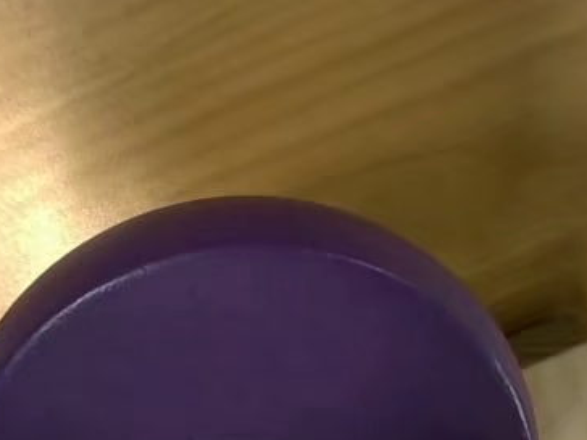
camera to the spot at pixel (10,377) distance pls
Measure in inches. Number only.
2.7

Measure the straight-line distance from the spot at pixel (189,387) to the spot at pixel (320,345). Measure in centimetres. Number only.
1.6

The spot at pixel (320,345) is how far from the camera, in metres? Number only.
0.071

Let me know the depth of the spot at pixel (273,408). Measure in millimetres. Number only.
72

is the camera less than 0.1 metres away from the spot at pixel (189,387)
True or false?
True.

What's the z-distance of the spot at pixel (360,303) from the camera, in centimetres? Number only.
7.1

